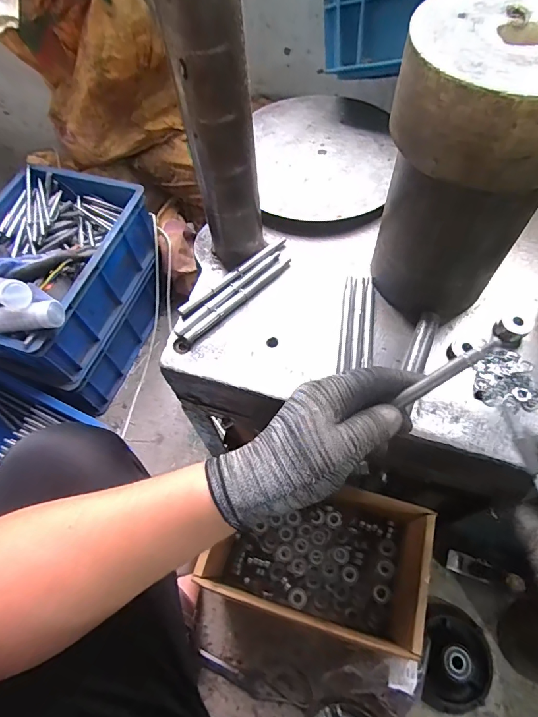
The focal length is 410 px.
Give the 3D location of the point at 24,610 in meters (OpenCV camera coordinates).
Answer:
(-0.155, 0.160, 0.262)

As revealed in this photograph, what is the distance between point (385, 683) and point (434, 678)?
4.70 inches

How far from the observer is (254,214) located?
1.569 feet

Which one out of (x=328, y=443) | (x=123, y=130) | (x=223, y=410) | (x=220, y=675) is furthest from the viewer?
(x=123, y=130)

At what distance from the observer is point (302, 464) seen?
10.93 inches

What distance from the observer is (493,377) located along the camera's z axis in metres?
0.427

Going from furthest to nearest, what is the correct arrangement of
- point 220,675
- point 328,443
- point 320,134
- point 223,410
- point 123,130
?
point 123,130 > point 220,675 > point 320,134 > point 223,410 > point 328,443

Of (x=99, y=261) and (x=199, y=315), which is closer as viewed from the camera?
(x=199, y=315)

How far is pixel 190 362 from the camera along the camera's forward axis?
463 mm

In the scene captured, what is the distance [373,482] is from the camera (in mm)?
782

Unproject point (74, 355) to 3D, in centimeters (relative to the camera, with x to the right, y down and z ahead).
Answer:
(-36.5, -0.6, 77.4)

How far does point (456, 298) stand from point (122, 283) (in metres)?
0.668

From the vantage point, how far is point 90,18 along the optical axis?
0.747 m

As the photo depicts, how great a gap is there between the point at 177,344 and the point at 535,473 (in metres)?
0.359

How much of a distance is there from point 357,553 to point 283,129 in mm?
700

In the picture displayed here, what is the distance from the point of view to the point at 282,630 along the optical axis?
721 mm

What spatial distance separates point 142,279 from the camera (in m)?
0.936

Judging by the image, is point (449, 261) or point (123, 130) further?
point (123, 130)

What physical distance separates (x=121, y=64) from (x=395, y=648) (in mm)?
1106

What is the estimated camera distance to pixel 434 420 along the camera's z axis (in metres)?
0.415

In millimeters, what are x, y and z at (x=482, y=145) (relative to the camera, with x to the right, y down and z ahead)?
(142, -141, 275)

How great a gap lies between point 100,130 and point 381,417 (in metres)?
0.933
